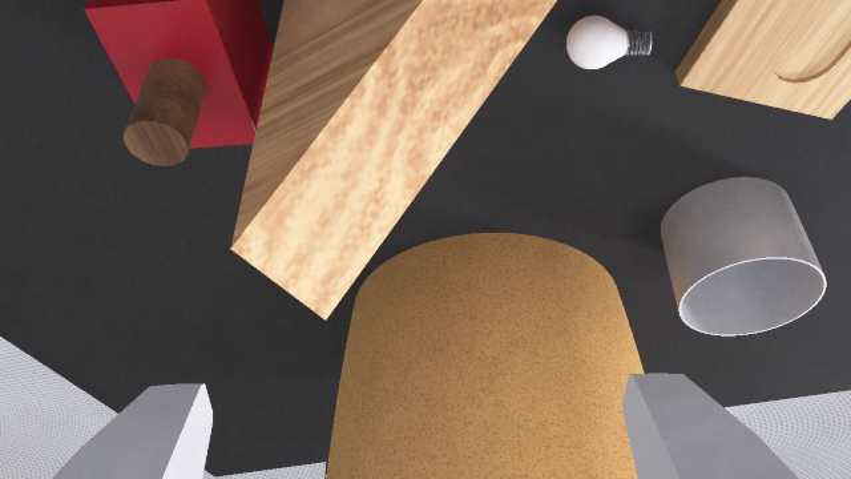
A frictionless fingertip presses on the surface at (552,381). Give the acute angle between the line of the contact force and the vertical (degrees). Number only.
88
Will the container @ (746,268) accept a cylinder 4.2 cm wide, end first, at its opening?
Yes.
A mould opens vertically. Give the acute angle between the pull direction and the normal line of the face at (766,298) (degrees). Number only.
89
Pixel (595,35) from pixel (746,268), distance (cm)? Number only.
23.2
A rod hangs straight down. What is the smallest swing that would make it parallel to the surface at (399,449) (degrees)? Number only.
1
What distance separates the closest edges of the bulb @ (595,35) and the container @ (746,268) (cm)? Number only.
12.4
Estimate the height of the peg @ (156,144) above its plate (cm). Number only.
3.8
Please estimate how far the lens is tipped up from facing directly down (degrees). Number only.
51
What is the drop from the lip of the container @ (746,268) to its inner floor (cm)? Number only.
5.4
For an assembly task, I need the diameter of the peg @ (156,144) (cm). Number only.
2.4
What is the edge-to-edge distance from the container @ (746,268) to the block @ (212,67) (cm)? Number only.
25.5
